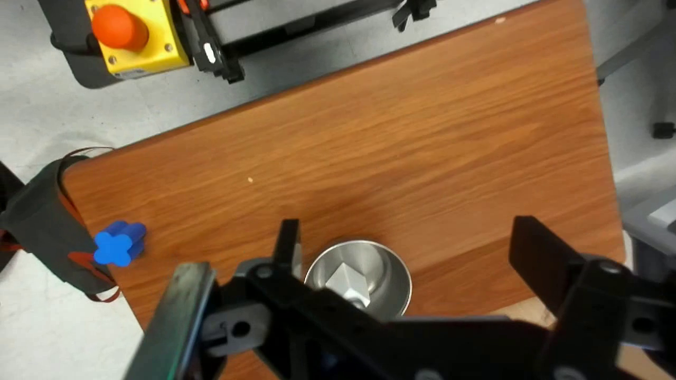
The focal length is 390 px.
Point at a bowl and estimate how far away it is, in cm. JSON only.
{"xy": [392, 282], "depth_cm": 45.7}
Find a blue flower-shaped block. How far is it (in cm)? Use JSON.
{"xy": [119, 244], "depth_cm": 39.6}
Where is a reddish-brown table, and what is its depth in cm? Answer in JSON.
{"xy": [380, 138], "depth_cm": 43.2}
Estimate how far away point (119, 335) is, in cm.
125.7
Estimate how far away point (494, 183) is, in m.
0.455
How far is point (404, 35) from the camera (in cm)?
109.0
